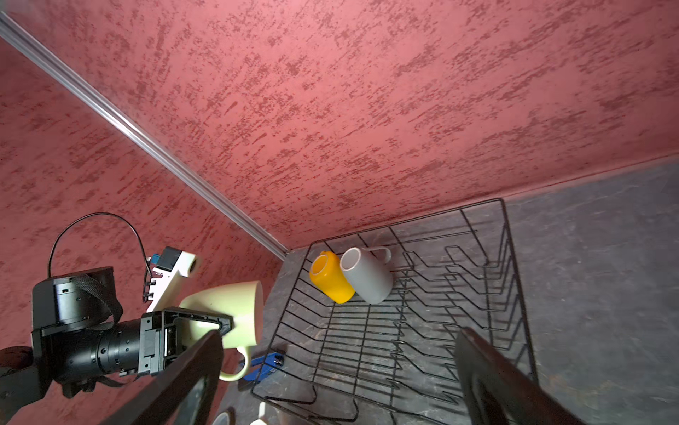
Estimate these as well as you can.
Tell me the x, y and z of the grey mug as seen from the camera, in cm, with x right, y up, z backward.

(6.2, -12.4, -47.4)

